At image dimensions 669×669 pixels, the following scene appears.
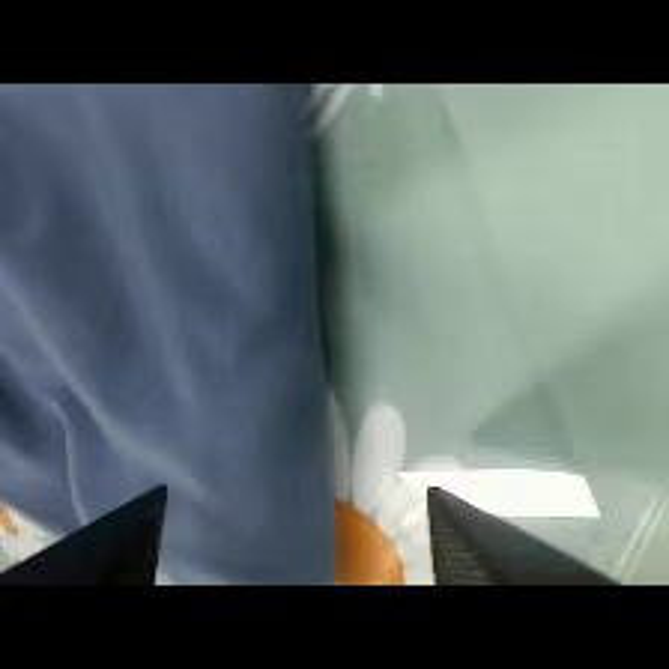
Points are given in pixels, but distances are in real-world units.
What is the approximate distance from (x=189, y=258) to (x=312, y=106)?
57mm

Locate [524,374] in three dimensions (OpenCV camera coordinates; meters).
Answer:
(0.050, 0.001, 0.147)

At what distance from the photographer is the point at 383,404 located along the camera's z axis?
18.0cm

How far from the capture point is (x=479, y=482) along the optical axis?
0.560ft

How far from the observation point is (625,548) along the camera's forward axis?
5.95 inches

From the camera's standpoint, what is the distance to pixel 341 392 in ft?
0.617

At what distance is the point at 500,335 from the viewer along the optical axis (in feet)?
0.480

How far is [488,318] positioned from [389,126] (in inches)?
1.77

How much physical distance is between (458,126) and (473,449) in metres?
0.076

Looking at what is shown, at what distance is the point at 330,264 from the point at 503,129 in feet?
0.179

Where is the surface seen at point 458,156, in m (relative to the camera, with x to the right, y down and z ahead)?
(0.033, -0.042, 0.134)

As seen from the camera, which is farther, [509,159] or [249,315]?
[249,315]

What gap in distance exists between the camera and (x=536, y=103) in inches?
4.73

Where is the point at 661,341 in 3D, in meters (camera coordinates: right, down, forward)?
(0.067, -0.005, 0.125)

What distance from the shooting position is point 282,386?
7.58 inches

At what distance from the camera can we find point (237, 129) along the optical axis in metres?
0.159

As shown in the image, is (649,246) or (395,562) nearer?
(649,246)

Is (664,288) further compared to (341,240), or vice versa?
(341,240)

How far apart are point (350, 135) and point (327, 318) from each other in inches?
1.88

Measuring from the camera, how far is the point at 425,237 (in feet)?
0.483
